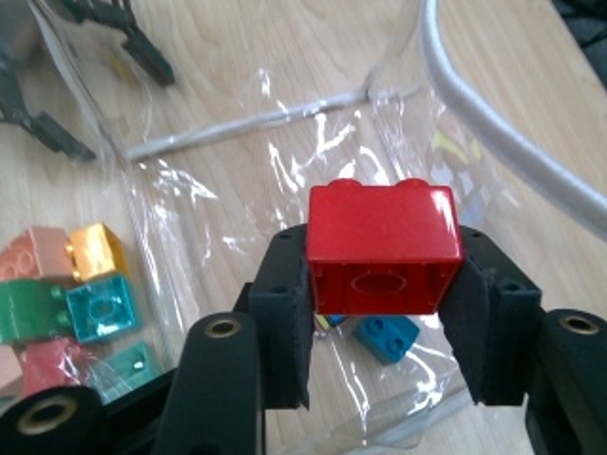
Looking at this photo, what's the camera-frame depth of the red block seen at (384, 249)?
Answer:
Depth: 8.4 cm.
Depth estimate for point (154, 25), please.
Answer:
Looks like 34.7 cm.
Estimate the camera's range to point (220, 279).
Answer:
Roughly 27.8 cm from the viewpoint.
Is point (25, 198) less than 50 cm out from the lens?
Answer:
Yes.
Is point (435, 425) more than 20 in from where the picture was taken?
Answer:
No.
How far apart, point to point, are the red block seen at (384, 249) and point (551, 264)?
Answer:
That's roughly 27.8 cm.
